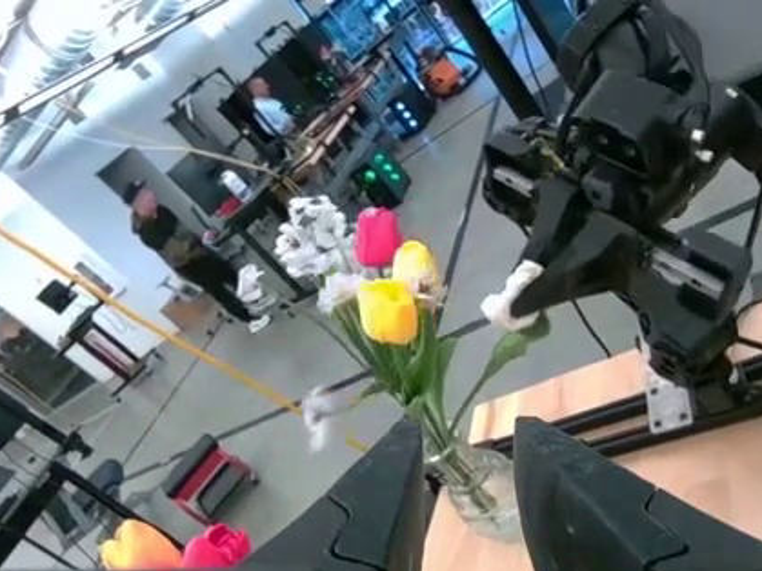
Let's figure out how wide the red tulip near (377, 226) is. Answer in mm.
31

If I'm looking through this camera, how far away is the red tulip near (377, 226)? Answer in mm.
406

